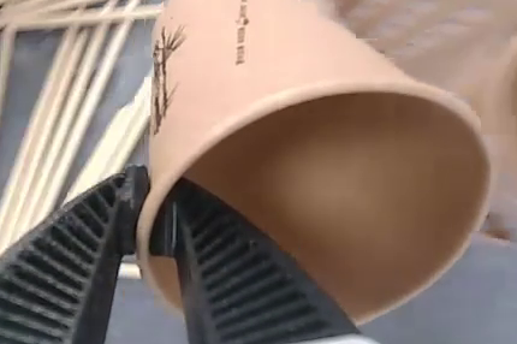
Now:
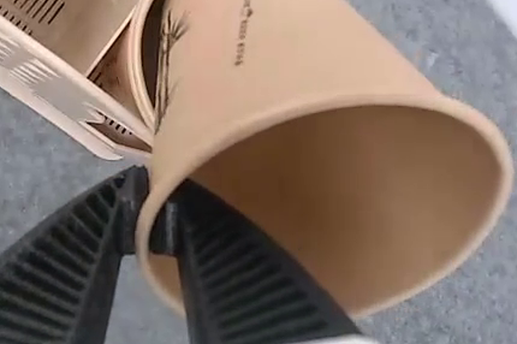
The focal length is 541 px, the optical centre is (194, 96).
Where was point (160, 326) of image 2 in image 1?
out of view
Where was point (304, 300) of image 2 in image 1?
on the gripper
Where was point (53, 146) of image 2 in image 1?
hidden
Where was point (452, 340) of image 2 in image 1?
out of view
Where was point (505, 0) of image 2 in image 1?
out of view
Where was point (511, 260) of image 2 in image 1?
out of view
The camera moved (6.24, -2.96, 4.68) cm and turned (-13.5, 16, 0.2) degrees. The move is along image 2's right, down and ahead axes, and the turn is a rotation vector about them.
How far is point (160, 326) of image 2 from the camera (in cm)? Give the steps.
Match in image 1: out of view, so can't triangulate
Depth: about 33.0 cm
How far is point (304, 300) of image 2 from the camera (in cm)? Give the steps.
Match in image 1: it moves with the camera, so can't triangulate
Depth: about 9.0 cm
